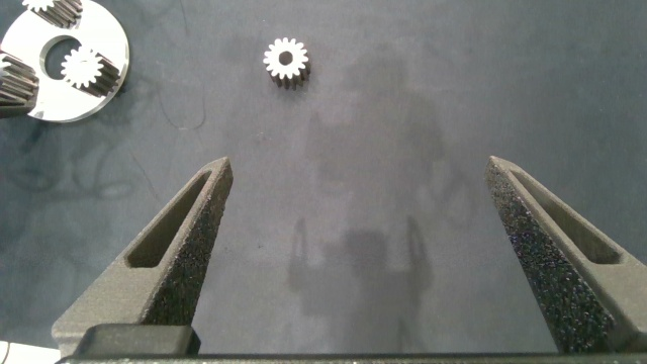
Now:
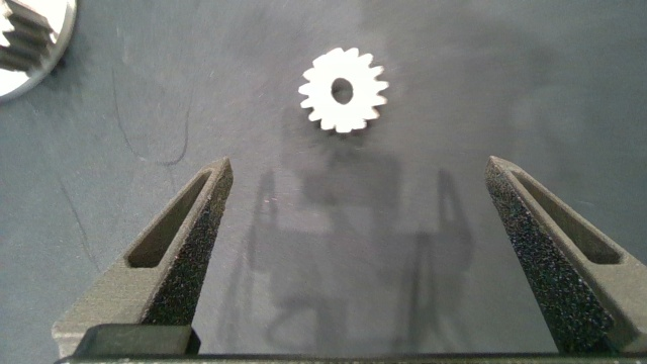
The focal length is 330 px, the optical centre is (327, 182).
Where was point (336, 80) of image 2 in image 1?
[281, 53]
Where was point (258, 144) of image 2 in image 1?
[247, 104]
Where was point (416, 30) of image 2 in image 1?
[321, 26]
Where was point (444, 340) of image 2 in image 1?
[382, 192]
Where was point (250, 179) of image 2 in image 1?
[246, 125]
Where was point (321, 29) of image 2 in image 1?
[271, 37]
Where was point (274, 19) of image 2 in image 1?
[244, 37]
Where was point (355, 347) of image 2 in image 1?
[329, 210]
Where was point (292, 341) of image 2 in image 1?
[289, 217]
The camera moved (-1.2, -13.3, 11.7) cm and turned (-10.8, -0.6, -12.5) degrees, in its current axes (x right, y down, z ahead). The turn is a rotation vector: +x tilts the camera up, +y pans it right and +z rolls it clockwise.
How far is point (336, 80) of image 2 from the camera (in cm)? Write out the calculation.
Same point in image 1: (281, 53)
Lens distortion: small
With the camera's turn undone = (281, 53) rotated by (10.8, 0.6, 12.5) degrees = (319, -32)
Parallax in y = -32 - 80 = -112 px
Pixels from centre = -32 - 182 = -214 px
Depth = (focal length * move down - pixels from centre * move ahead) / parallax = (330 * (-13.3) - (-214) * 11.7) / (-112) = (-4389 - (-2503.8)) / (-112) = -1885.2 / (-112) = 16.8 cm
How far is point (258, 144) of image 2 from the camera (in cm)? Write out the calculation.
Same point in image 1: (247, 104)
Lens distortion: small
With the camera's turn undone = (247, 104) rotated by (10.8, 0.6, 12.5) degrees = (272, 18)
Parallax in y = 18 - 144 = -126 px
Pixels from centre = 18 - 182 = -164 px
Depth = (focal length * move down - pixels from centre * move ahead) / parallax = (330 * (-13.3) - (-164) * 11.7) / (-126) = (-4389 - (-1918.8)) / (-126) = -2470.2 / (-126) = 19.6 cm
